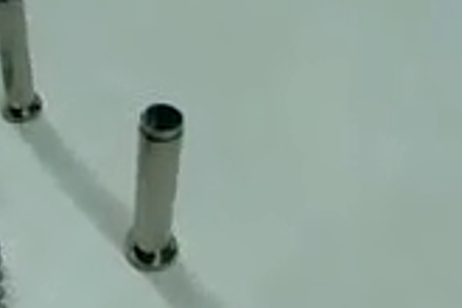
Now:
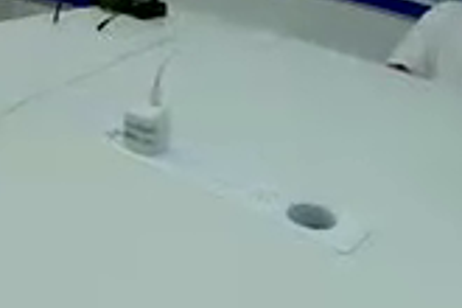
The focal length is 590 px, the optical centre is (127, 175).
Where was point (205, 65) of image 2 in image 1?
out of view
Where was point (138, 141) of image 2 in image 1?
out of view
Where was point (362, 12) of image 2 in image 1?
out of view
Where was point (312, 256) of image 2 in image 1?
out of view
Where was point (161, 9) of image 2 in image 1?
out of view
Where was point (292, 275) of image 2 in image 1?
out of view
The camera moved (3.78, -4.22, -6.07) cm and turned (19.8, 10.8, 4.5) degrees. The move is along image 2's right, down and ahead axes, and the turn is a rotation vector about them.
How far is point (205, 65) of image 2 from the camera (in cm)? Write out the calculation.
Match in image 1: out of view, so can't triangulate
Depth ≈ 82.8 cm
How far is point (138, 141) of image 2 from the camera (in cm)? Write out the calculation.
Match in image 1: out of view, so can't triangulate
Depth ≈ 53.1 cm
